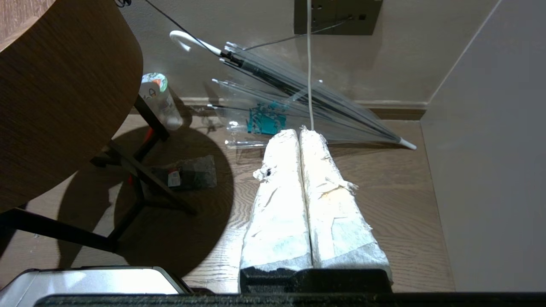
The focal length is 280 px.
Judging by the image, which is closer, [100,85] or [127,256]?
[100,85]

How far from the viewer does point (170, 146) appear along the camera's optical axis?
2.873 feet

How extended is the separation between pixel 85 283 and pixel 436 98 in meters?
0.90

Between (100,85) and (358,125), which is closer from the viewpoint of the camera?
(100,85)

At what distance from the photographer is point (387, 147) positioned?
817 millimetres

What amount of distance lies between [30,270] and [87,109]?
1.161 ft

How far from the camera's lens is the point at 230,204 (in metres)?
0.77

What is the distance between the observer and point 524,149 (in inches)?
17.44

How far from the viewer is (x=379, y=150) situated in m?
0.81

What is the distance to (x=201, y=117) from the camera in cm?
92.0

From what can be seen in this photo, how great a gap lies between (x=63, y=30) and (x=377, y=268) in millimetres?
352

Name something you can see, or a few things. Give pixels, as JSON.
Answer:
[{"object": "clear umbrella", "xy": [298, 94]}]

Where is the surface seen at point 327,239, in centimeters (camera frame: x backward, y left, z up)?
(-7.1, -1.3, -2.1)

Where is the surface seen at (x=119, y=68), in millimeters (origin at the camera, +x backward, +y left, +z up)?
(-359, 205, 116)

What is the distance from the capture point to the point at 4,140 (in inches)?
10.48

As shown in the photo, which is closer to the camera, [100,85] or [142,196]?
[100,85]

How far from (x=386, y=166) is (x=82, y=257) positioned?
87.6 centimetres

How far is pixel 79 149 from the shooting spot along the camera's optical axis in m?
0.34
